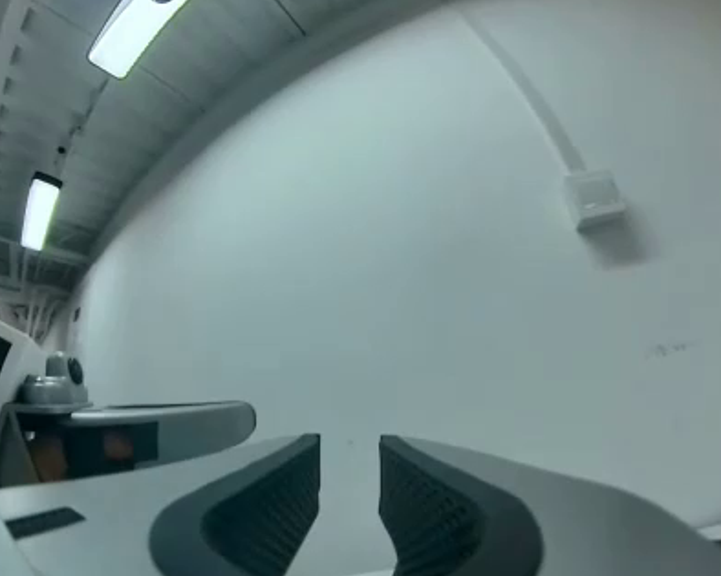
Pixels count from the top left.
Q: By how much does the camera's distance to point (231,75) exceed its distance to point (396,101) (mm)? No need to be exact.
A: Roughly 511 millimeters.
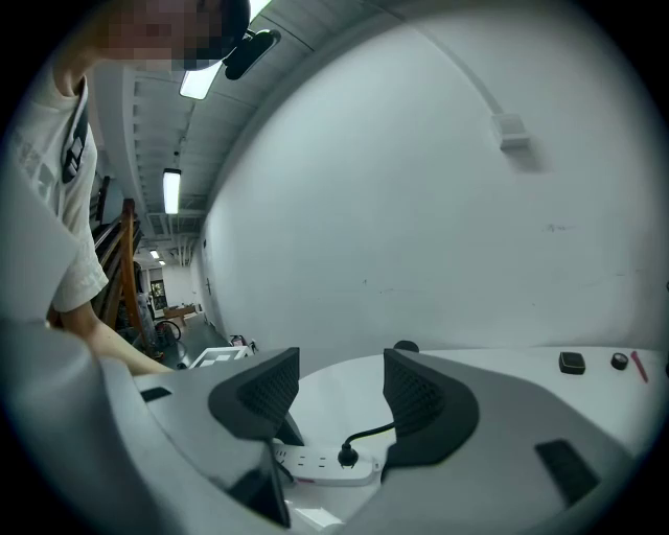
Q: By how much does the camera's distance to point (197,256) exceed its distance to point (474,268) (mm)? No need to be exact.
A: Roughly 2679 millimeters.
